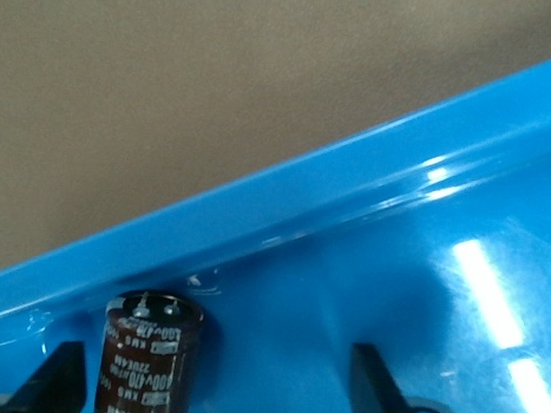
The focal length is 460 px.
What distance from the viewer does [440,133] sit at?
10.6 cm

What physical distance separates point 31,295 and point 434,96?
0.131m

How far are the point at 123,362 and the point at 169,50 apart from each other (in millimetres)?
96

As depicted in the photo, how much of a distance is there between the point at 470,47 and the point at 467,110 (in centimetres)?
3.7

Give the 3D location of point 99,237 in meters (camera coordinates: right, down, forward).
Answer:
(-0.049, 0.009, 0.125)

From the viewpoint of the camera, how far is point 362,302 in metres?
0.145

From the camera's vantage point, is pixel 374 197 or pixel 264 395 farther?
pixel 264 395

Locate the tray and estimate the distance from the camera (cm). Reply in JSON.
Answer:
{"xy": [480, 297], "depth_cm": 13.9}

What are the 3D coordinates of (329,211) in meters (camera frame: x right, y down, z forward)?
(0.013, 0.001, 0.115)

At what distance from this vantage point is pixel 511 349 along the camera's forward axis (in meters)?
0.141

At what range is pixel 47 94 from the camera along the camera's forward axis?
152mm

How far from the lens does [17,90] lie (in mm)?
154

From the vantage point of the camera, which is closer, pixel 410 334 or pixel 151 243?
pixel 151 243

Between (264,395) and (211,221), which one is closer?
(211,221)

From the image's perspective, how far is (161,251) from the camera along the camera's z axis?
0.400 feet

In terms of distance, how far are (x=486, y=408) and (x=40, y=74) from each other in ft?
0.594

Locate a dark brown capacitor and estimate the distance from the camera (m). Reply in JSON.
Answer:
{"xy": [146, 379], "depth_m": 0.128}

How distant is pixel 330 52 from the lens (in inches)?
5.38

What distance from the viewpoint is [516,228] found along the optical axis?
0.135 m
